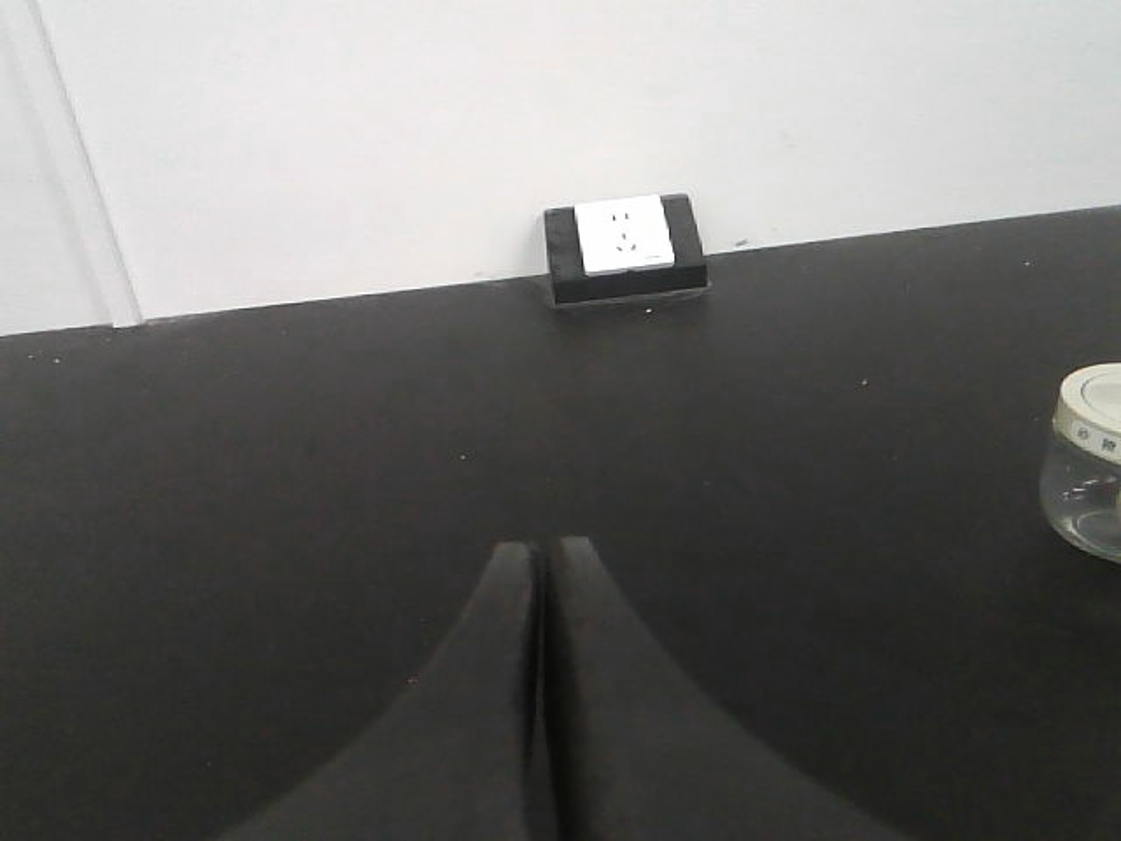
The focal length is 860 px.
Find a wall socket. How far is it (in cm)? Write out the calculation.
Location: (624, 232)
Endpoints: (580, 240), (668, 229)
Span in pixels = sqrt((668 - 580)^2 + (240 - 229)^2) = 89 px
Actual span: about 8.6 cm
Depth = focal length * actual span / span in pixels = 860 * 8.6 / 89 = 83.1 cm
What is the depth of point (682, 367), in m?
0.68
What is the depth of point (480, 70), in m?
0.81
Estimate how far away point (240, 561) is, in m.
0.51
